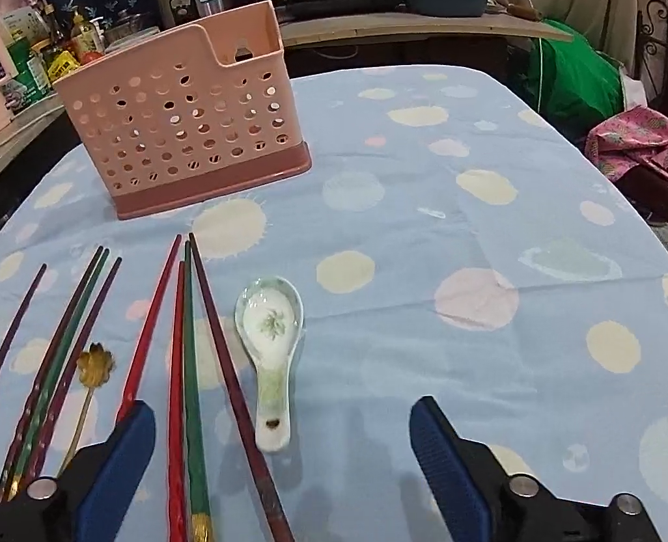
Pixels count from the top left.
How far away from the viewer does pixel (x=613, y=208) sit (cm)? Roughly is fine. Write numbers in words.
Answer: twenty-six centimetres
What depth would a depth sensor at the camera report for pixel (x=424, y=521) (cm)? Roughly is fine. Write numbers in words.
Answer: fourteen centimetres
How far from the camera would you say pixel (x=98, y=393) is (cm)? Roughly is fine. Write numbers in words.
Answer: twenty centimetres
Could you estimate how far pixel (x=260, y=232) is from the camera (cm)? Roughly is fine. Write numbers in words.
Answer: twenty-eight centimetres
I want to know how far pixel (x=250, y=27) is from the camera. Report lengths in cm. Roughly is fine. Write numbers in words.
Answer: thirty centimetres
